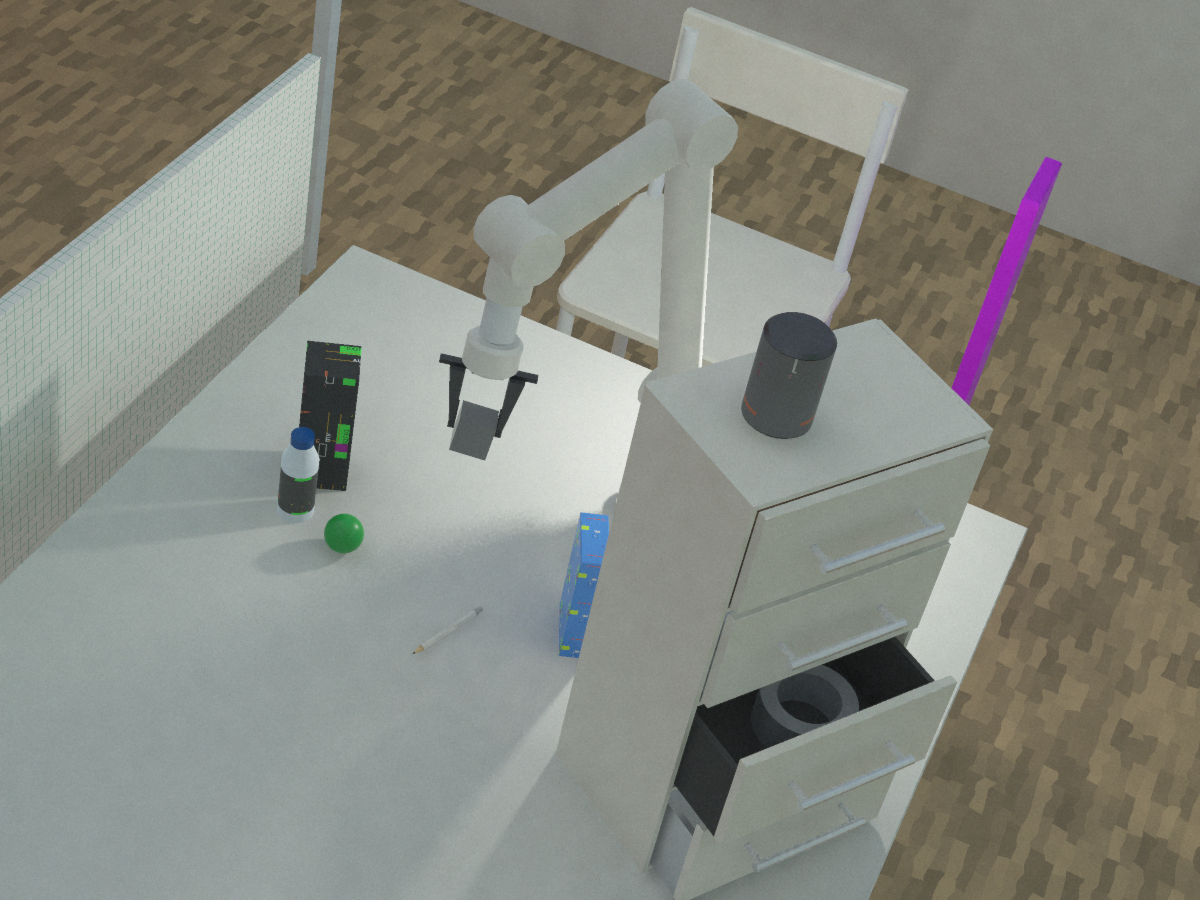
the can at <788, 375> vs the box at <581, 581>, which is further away the box
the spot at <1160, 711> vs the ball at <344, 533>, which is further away the spot at <1160, 711>
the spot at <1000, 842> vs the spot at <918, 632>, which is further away the spot at <1000, 842>
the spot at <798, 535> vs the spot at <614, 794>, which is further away the spot at <614, 794>
